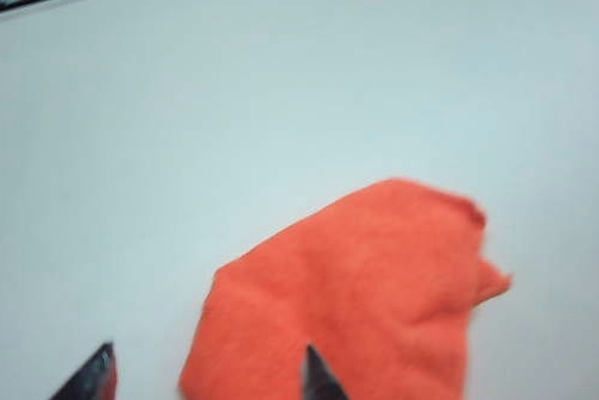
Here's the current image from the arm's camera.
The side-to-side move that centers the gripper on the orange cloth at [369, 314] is 66 millimeters to the right.
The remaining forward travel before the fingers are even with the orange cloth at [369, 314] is 147 millimeters.
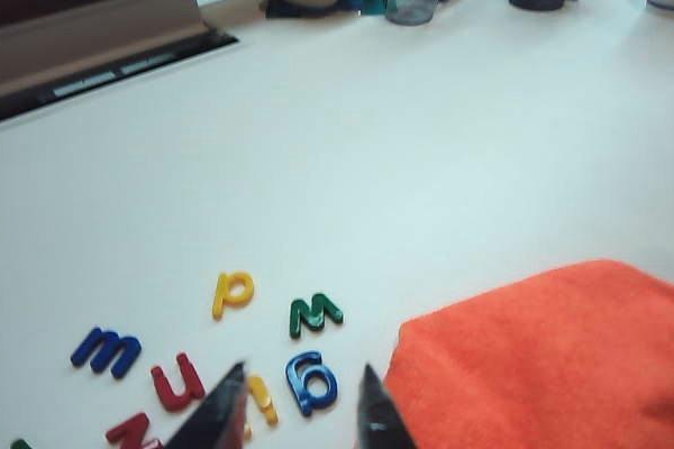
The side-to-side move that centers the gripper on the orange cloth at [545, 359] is 106 millimeters to the right.
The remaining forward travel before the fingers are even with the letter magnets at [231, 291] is 181 millimeters.
